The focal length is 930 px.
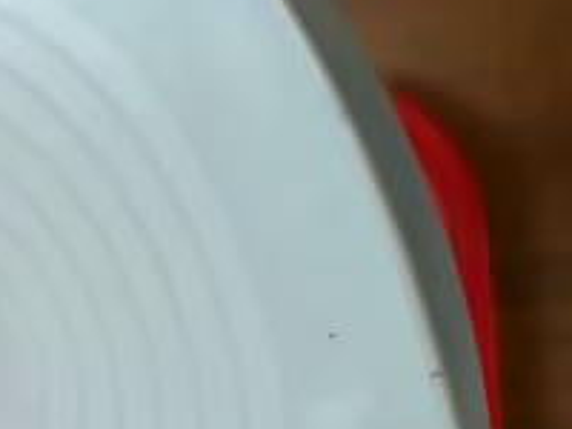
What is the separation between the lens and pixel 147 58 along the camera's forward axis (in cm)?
12.4

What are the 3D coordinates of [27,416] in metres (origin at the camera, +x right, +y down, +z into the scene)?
(-0.040, 0.032, 0.162)

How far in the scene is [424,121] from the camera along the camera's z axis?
0.274 meters

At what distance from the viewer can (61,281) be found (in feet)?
0.490

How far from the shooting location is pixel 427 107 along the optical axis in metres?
0.280

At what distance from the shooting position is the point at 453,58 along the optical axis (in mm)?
276

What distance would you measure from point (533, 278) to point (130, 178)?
16.0 cm

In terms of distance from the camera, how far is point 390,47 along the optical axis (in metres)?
0.287

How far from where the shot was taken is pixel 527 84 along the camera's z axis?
26.5cm

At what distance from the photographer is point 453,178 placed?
0.266m

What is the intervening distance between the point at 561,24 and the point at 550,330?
0.293 ft

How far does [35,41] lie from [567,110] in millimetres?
168

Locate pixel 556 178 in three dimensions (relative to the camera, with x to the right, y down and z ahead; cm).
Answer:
(7.8, -1.0, 26.0)

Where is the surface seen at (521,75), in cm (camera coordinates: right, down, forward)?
(7.0, -4.1, 26.6)

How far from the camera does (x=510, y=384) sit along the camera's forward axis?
0.871 ft
